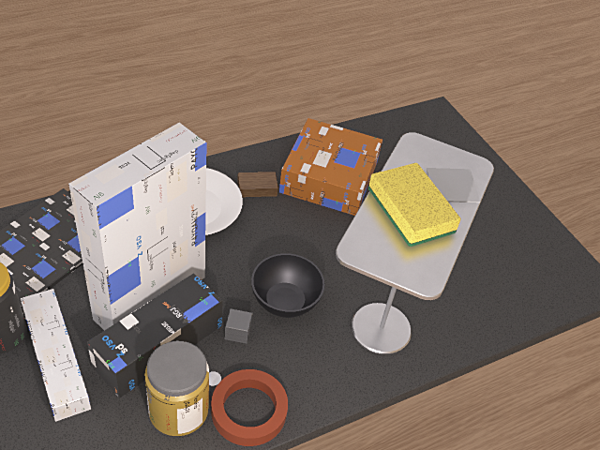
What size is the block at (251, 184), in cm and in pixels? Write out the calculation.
True span ≈ 7.1 cm
Edges: (238, 185), (277, 183)
Apparent span = √((277 − 238)² + (185 − 183)²) = 39 px
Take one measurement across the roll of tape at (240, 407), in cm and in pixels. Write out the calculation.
True span ≈ 10.8 cm
Edges: (211, 407), (287, 407)
Apparent span = 287 − 211 = 76 px
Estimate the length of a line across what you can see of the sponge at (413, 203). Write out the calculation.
True span ≈ 7.7 cm
Edges: (390, 220), (436, 187)
Apparent span = √((436 − 390)² + (220 − 187)²) = 57 px
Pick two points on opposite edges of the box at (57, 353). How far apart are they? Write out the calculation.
True span ≈ 5.0 cm
Edges: (37, 359), (72, 349)
Apparent span = √((72 − 37)² + (359 − 349)²) = 36 px
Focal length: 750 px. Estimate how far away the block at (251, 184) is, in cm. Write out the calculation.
Distance from the camera = focal length × true span ÷ apparent span = 750 × 7.1 ÷ 39 = 136.5 cm
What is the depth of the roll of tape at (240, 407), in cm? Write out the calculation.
Distance from the camera = focal length × true span ÷ apparent span = 750 × 10.8 ÷ 76 = 106.6 cm
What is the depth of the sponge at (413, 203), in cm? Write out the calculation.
Distance from the camera = focal length × true span ÷ apparent span = 750 × 7.7 ÷ 57 = 101.3 cm
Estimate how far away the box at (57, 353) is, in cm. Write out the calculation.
Distance from the camera = focal length × true span ÷ apparent span = 750 × 5.0 ÷ 36 = 104.2 cm
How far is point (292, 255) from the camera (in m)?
1.227
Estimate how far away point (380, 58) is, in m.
3.208
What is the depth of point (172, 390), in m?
0.958
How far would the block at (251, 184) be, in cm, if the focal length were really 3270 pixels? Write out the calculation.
Distance from the camera = focal length × true span ÷ apparent span = 3270 × 7.1 ÷ 39 = 595.3 cm
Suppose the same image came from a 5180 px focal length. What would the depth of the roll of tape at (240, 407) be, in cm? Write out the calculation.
Distance from the camera = focal length × true span ÷ apparent span = 5180 × 10.8 ÷ 76 = 736.1 cm
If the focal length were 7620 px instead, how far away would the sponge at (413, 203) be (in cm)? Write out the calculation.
Distance from the camera = focal length × true span ÷ apparent span = 7620 × 7.7 ÷ 57 = 1029.4 cm
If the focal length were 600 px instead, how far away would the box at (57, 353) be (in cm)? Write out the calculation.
Distance from the camera = focal length × true span ÷ apparent span = 600 × 5.0 ÷ 36 = 83.3 cm
